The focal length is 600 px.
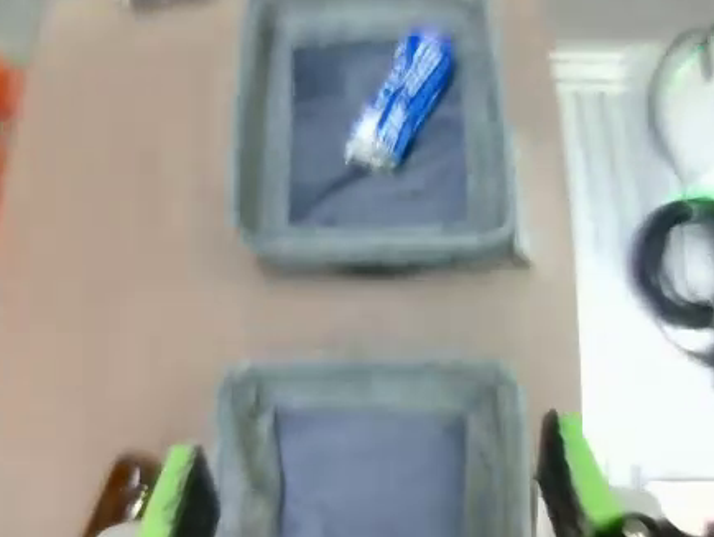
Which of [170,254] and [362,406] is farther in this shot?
[170,254]

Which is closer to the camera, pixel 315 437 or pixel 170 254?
pixel 315 437

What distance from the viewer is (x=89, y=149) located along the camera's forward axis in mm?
593

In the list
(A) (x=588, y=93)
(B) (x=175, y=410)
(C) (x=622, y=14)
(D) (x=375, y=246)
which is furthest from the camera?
(C) (x=622, y=14)

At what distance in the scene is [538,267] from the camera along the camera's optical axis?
51.1 cm

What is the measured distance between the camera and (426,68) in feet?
1.701

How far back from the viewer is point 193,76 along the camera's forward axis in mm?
598

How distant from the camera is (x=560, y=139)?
1.756 ft

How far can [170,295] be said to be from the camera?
542 mm

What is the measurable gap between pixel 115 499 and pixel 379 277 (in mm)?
301

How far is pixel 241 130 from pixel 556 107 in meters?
0.299

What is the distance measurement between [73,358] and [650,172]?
673mm

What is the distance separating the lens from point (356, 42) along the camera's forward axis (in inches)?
22.62

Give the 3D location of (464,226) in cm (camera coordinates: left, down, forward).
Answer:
(-9.4, -3.7, 51.6)

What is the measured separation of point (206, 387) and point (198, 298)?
0.271ft

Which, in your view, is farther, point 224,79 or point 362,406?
point 224,79

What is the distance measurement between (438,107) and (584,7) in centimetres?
128.7

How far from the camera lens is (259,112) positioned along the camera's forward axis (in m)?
0.535

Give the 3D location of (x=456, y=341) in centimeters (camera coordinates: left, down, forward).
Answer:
(-8.5, 6.2, 50.4)

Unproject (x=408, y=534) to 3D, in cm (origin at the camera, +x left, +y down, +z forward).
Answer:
(-4.4, 22.0, 46.1)

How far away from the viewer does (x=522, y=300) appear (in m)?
0.506

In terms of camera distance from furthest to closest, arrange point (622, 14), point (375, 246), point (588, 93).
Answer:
point (622, 14)
point (588, 93)
point (375, 246)

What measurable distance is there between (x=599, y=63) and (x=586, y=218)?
8.47 inches
